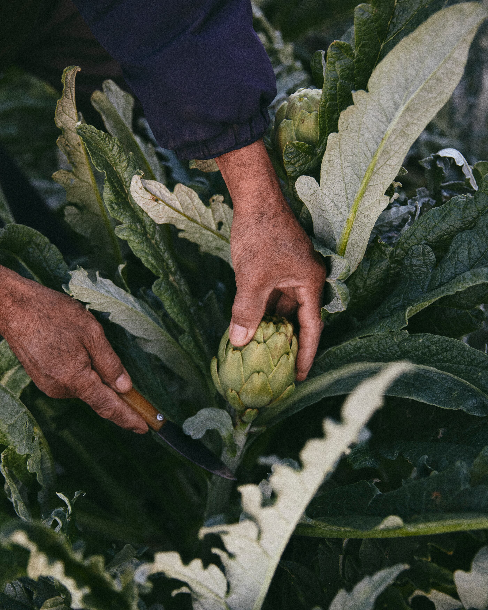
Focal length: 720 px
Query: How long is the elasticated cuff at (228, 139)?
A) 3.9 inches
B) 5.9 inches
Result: A) 3.9 inches
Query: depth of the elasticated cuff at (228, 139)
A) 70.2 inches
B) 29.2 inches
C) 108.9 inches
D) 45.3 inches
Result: B) 29.2 inches
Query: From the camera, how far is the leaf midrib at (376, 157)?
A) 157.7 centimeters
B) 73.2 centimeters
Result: B) 73.2 centimeters
